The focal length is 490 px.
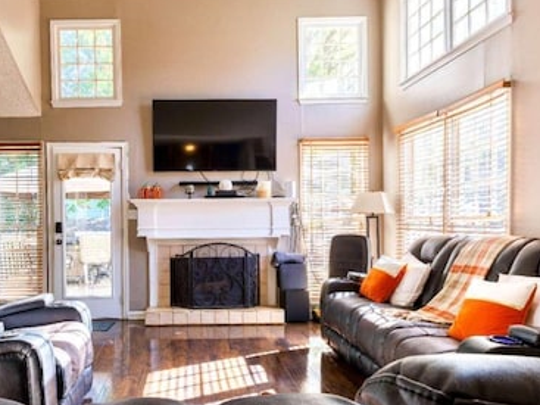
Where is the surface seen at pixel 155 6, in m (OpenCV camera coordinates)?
(-1.36, -2.29, 5.77)

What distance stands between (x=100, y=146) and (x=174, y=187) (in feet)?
3.23

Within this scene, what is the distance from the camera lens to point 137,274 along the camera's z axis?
5.58 metres

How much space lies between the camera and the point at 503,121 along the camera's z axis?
3.96 m

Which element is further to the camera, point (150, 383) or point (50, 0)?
point (50, 0)

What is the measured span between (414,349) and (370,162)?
3.67 meters

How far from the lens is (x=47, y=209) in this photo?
542 cm

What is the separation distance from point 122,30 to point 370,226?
3733 mm

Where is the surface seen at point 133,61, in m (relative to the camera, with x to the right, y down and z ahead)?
(-1.61, -1.66, 5.69)

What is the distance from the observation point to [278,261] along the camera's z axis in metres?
5.53

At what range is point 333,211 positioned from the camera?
236 inches

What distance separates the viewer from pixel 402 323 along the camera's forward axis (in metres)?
3.11

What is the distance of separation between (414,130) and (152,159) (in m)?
2.85

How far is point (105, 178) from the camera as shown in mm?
5530

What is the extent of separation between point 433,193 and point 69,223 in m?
3.92

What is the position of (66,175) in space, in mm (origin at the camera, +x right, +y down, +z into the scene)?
(-2350, -313, 5419)

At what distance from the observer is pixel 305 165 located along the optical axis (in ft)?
19.5

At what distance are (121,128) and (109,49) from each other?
3.16 ft

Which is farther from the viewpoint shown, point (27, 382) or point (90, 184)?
point (90, 184)

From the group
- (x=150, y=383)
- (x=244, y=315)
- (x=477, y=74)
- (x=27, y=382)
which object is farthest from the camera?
(x=244, y=315)

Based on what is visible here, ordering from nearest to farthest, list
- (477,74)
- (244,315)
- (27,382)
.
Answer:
1. (27,382)
2. (477,74)
3. (244,315)

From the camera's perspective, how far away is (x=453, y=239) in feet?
13.2
